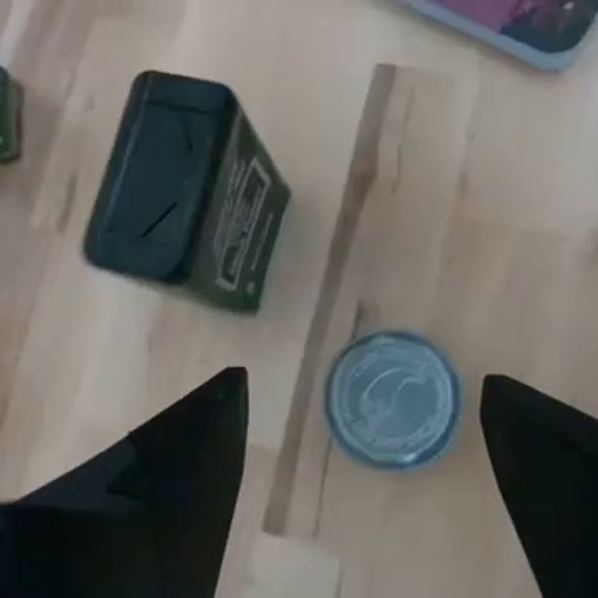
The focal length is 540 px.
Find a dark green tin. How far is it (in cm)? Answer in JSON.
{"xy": [188, 190], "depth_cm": 13.7}
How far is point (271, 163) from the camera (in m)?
0.190
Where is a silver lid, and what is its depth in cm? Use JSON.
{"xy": [391, 399], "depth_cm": 19.6}
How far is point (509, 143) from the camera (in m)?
0.205
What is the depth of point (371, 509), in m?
0.199
